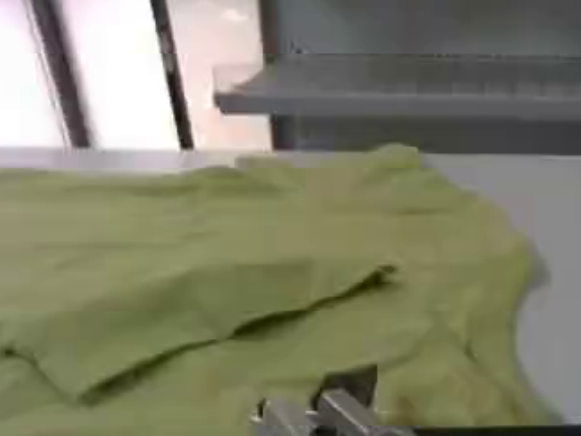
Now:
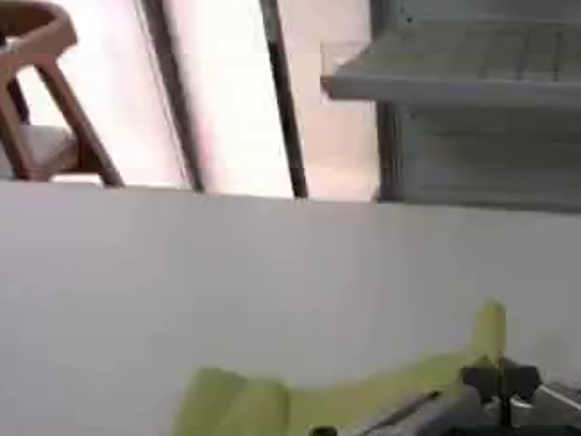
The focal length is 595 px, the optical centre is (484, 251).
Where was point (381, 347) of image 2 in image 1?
[234, 211]
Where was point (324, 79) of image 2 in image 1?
[216, 96]
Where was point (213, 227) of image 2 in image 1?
[119, 165]
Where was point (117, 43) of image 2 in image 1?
[15, 78]
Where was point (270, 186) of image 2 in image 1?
hidden
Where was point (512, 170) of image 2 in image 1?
hidden
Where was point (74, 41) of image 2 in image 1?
out of view
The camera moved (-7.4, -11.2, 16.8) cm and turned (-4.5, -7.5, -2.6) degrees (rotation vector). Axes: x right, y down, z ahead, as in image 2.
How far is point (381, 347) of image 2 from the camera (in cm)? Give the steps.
Same point in image 1: (234, 211)
Lens distortion: small
Without the rotation = (234, 211) rotated by (4.5, 7.5, 2.6) degrees = (323, 157)
Disparity in y = 157 - 347 = -190 px
Pixels from centre = 157 - 251 = -94 px
Depth = (focal length × move down - pixels from centre × move ahead) / disparity = (595 × (-11.2) - (-94) × 16.8) / (-190) = (-6664 - (-1579.2)) / (-190) = -5084.8 / (-190) = 26.8 cm
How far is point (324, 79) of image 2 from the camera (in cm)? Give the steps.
Same point in image 1: (216, 96)
Lens distortion: small
Without the rotation = (216, 96) rotated by (4.5, 7.5, 2.6) degrees = (308, 44)
Disparity in y = 44 - 79 = -35 px
Pixels from centre = 44 - 251 = -207 px
Depth = (focal length × move down - pixels from centre × move ahead) / disparity = (595 × (-11.2) - (-207) × 16.8) / (-35) = (-6664 - (-3477.6)) / (-35) = -3186.4 / (-35) = 91.0 cm
